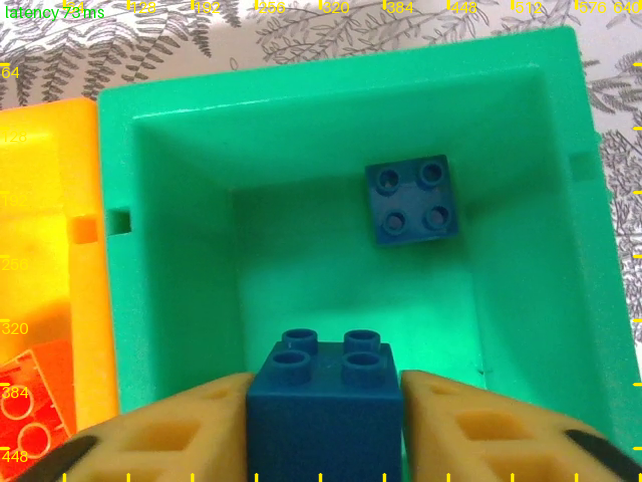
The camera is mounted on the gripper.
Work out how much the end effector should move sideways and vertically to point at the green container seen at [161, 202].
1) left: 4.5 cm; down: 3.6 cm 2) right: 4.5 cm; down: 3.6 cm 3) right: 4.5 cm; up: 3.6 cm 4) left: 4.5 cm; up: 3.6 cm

4

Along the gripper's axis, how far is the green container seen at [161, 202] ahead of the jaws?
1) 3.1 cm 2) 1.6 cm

1

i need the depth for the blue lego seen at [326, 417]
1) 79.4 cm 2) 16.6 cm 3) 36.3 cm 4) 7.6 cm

4

